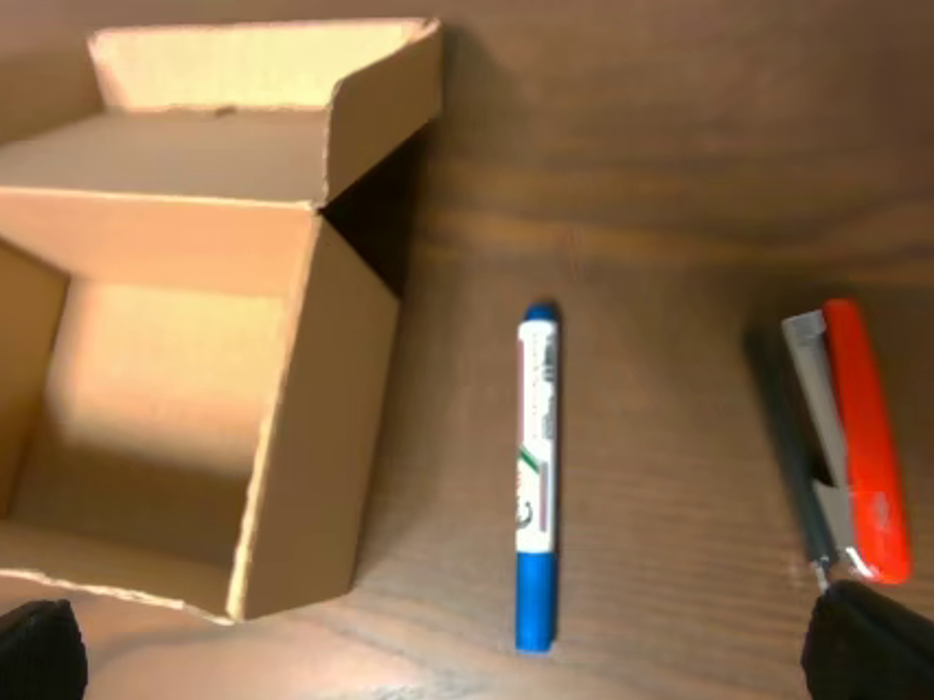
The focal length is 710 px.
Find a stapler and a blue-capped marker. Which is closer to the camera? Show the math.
Stapler: at (838, 479), depth ≈ 25.3 cm
Blue-capped marker: at (538, 457), depth ≈ 28.4 cm
Compare the depths: 25.3 < 28.4
Closer to the camera: stapler
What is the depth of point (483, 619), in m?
0.292
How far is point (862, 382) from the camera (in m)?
0.254
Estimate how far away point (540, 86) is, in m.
0.331
